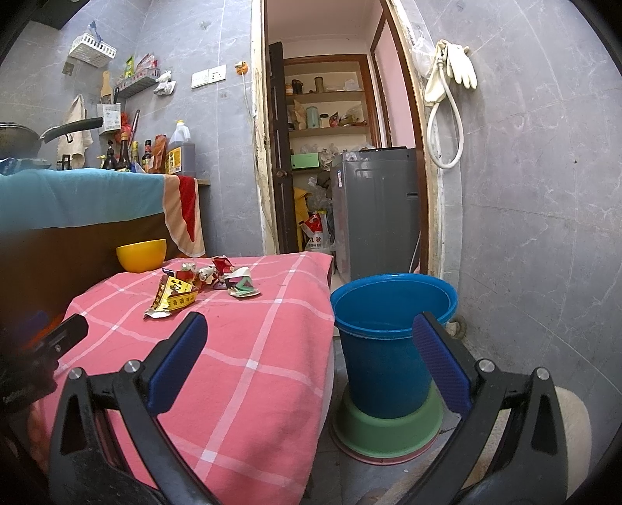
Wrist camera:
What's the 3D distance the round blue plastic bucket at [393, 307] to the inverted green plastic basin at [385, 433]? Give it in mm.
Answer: 323 mm.
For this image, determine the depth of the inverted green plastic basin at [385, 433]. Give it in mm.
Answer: 400 mm.
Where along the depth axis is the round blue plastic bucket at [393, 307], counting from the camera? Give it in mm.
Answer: 566 mm.
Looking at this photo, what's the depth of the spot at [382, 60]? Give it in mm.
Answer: 1496 mm.
